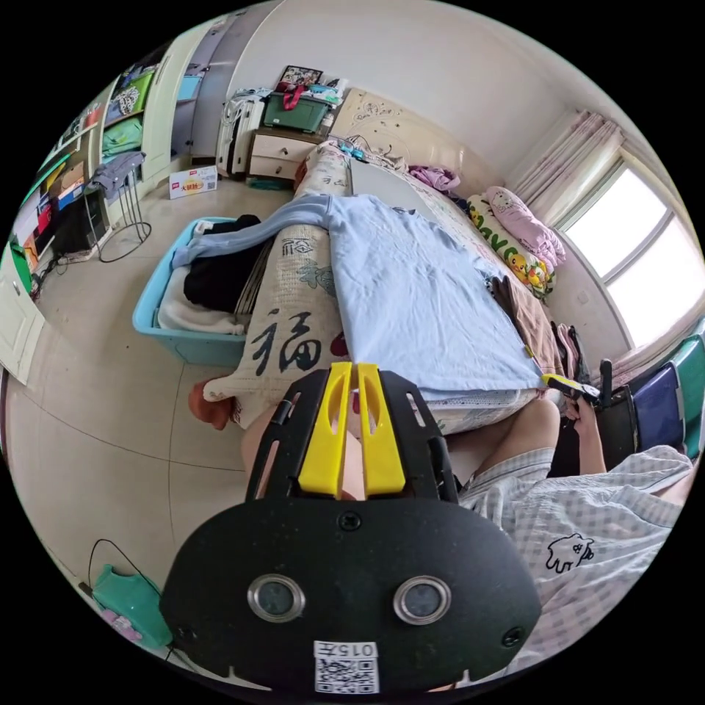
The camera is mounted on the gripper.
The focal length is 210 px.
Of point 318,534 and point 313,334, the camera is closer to point 318,534.
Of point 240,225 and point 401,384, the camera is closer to point 401,384.
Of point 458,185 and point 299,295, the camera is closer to point 299,295.
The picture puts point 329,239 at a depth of 440 mm.
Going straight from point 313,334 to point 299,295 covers 84 mm.
